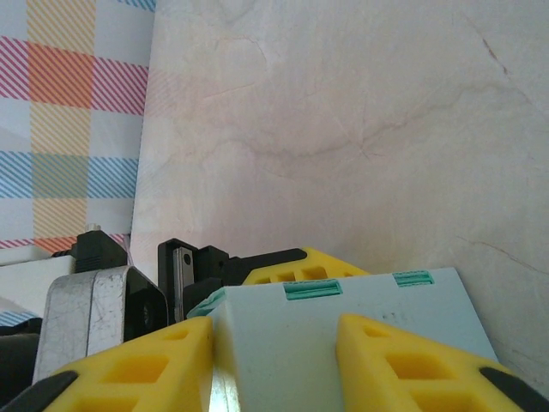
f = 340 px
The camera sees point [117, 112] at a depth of 599 mm.
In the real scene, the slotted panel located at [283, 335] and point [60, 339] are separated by 60 mm, point to point.
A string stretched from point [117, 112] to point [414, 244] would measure 590 mm.
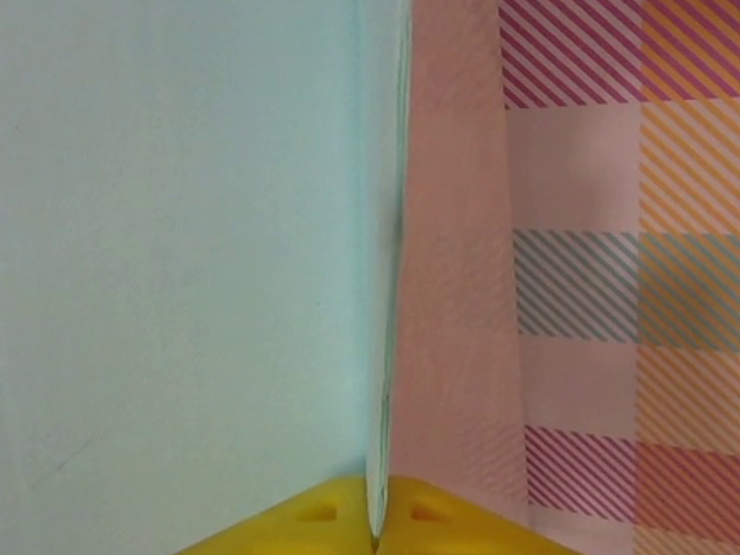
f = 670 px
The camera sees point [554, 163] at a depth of 451 mm.
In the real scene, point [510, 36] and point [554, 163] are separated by 89 mm, point to point.
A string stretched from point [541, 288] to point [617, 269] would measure 57 mm.
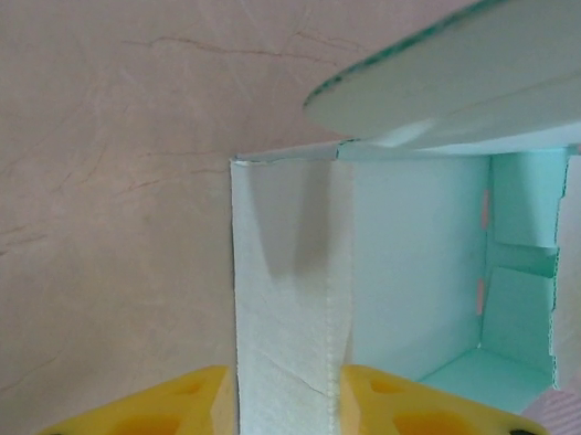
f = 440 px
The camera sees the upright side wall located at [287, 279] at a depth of 101 mm.
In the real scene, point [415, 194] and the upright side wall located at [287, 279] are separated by 89 mm, point to point.
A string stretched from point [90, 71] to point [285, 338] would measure 74 mm.
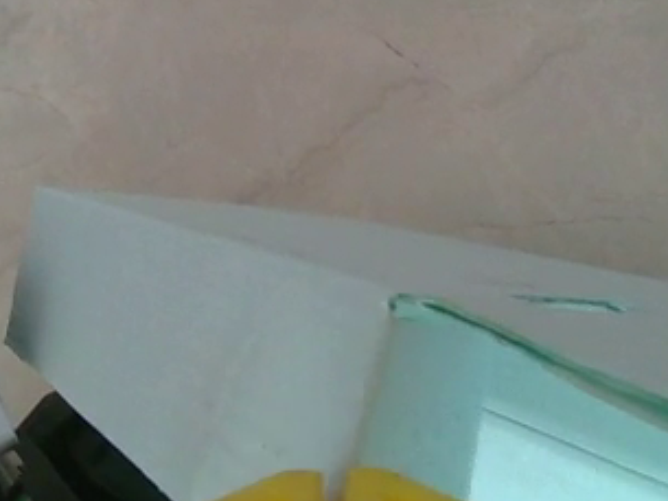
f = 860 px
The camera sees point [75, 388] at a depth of 177 mm.
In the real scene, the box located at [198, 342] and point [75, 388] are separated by 50 mm, point to point.
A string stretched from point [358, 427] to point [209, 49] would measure 285 mm.
